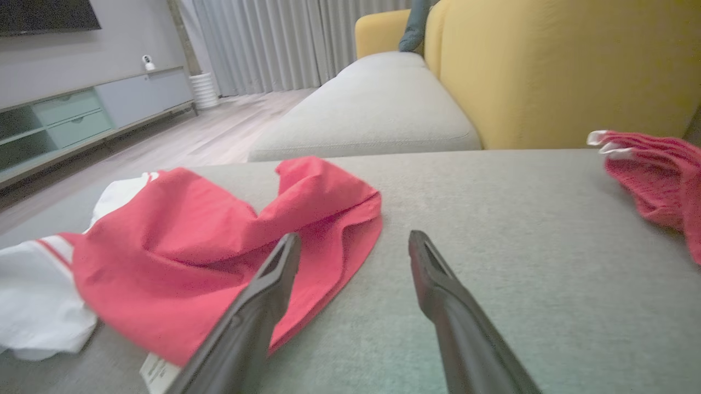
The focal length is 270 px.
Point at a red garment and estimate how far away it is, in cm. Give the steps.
Location: (168, 256)
Edge pixels: (74, 276), (370, 250)
Apparent span = √((370 - 74)² + (276 - 250)²) = 297 px
Real span ≈ 21.7 cm
Distance from the camera = focal length × real span / apparent span = 270 × 21.7 / 297 = 19.7 cm
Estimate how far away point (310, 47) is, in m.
3.33
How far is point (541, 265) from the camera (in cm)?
18.9
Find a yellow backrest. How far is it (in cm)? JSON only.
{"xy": [556, 69], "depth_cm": 41.3}
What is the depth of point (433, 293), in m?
0.08
